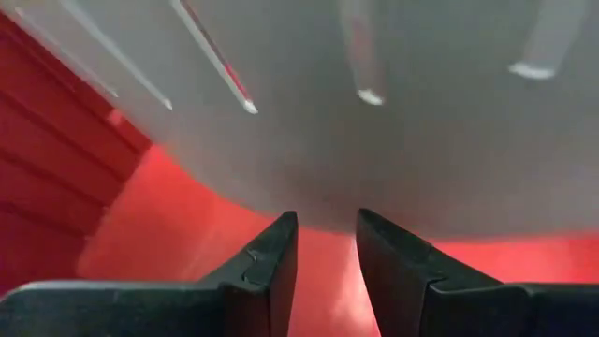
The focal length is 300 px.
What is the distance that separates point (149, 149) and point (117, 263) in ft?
0.39

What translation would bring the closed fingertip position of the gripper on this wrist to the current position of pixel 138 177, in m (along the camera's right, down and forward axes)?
(-0.178, -0.013, 0.199)

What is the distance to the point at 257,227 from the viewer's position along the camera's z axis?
0.27 metres

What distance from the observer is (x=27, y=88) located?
21.0cm

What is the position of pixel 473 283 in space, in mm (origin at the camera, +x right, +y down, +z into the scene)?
(32, 21, 57)

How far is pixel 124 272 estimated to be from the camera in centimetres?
26.5

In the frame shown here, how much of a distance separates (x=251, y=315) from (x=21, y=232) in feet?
0.92

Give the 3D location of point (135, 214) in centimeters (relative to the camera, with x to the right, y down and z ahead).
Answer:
(-16.0, 4.2, 29.0)

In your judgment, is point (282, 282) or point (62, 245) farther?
point (62, 245)

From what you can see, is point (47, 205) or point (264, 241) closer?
point (264, 241)

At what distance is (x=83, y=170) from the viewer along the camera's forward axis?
26.3 cm

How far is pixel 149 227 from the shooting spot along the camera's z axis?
283mm

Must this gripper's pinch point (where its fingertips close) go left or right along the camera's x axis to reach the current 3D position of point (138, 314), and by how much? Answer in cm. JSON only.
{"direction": "left", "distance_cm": 2.9}

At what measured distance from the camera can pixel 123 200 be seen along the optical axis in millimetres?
298

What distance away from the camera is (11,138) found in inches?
8.23

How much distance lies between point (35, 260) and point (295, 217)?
26.7 centimetres

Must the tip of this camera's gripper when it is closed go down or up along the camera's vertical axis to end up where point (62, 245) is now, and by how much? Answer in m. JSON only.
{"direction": "down", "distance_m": 0.046}

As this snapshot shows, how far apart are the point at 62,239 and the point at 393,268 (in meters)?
0.30

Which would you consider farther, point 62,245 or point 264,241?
point 62,245

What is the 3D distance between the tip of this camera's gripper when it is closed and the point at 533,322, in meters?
0.08

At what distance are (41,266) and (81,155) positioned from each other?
0.10 m

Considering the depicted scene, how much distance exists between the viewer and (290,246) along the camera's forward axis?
0.08 metres

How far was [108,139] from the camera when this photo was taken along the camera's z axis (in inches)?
10.92

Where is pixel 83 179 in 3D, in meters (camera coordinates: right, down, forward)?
(-0.192, 0.007, 0.265)

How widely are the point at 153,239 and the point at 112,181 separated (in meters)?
0.07

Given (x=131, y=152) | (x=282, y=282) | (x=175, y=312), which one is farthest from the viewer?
(x=131, y=152)

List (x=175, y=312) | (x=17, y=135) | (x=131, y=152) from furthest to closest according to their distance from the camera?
(x=131, y=152) > (x=17, y=135) > (x=175, y=312)
